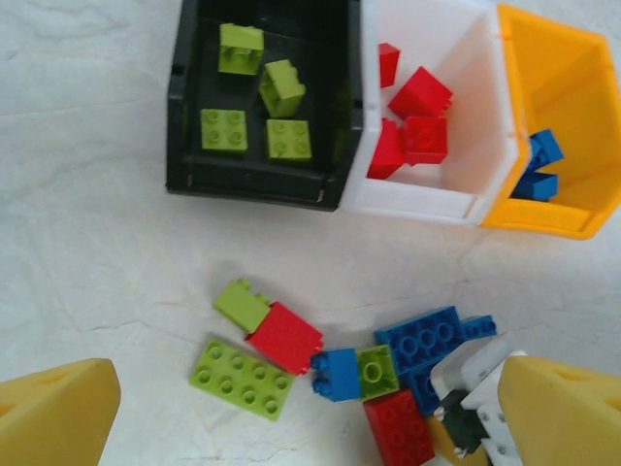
Question: If a scanner moves across this frame right to left, which of the small lime brick @ [223, 126] or the blue brick @ [421, 340] gets scanned earlier?
Answer: the blue brick

Question: To move the blue brick @ [421, 340] to the centre of the picture, should it be slid left or right?
Answer: left

Question: If y increases upward from the bottom of the image, is the y of the small lime brick @ [223, 126] minus the y of the blue brick @ [421, 340] positive or negative?
Answer: positive

